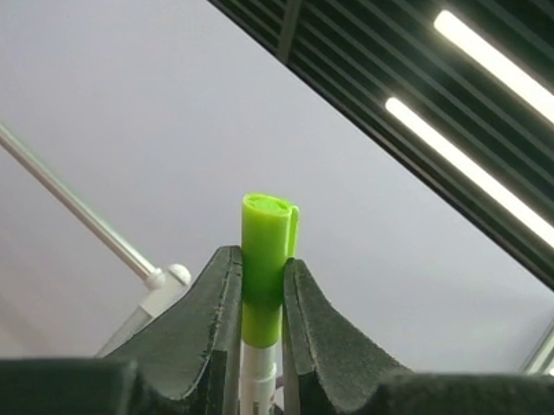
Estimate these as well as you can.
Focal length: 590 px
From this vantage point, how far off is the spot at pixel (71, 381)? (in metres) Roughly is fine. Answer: The spot at pixel (71, 381) appears at a camera distance of 0.03 metres.
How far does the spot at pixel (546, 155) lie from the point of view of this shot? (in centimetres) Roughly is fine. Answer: From where the picture was taken, the spot at pixel (546, 155) is about 244 centimetres away.
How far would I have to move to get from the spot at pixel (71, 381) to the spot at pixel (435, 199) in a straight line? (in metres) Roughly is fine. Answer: The straight-line distance between the spot at pixel (71, 381) and the spot at pixel (435, 199) is 0.91 metres.
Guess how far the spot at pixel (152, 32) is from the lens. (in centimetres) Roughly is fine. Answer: The spot at pixel (152, 32) is at a depth of 93 centimetres.
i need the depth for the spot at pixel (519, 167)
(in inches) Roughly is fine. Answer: Seen from the camera, the spot at pixel (519, 167) lies at a depth of 105 inches.
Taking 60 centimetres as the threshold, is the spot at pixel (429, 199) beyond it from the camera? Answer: Yes.
